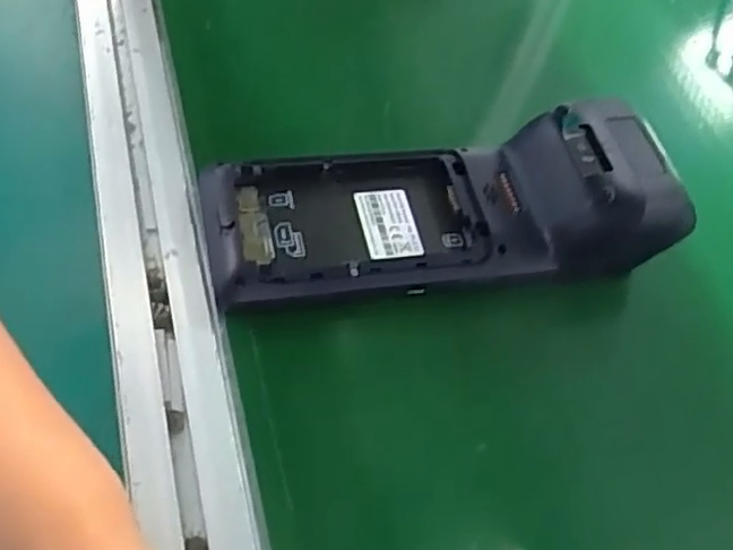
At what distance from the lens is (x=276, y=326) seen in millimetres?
338

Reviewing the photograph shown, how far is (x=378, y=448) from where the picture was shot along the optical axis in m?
0.754

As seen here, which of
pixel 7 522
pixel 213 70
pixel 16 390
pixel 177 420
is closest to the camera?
pixel 7 522

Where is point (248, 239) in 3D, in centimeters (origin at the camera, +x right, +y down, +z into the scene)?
(-5.2, -1.6, 32.9)

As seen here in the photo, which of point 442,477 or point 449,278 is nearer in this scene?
point 449,278

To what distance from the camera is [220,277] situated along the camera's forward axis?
324 mm

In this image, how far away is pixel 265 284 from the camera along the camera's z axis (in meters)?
0.318

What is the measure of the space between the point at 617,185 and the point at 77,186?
0.930ft

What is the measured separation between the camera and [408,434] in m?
0.746

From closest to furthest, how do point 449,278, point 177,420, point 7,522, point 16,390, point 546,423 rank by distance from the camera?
point 7,522
point 16,390
point 177,420
point 449,278
point 546,423

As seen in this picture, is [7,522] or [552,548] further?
[552,548]

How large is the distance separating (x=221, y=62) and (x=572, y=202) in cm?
38.0

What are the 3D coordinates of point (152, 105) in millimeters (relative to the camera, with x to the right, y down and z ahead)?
(-114, -90, 394)

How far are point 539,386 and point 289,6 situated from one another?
16.75 inches

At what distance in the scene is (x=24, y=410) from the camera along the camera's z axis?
0.246 metres

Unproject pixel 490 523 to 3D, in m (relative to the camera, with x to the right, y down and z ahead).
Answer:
(0.126, 0.252, 0.754)

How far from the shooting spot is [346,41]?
617 millimetres

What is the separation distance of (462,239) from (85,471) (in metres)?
0.192

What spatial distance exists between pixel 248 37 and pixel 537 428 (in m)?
0.452

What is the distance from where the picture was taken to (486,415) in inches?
29.30

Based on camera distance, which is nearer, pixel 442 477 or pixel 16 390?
pixel 16 390

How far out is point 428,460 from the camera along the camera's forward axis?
2.451ft

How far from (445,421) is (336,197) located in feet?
1.426
